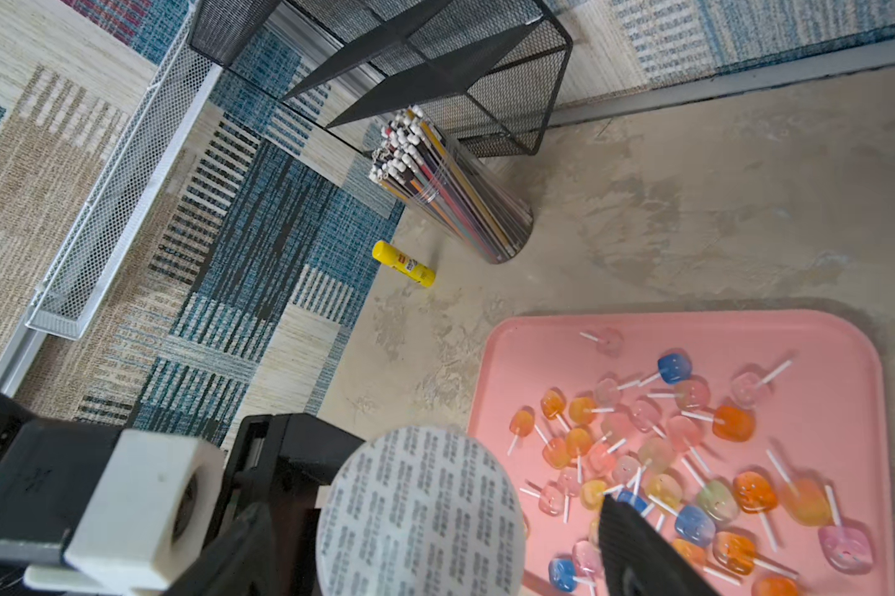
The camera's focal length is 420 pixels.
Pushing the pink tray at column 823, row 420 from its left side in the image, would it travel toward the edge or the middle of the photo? the edge
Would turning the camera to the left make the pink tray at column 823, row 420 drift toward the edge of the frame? yes
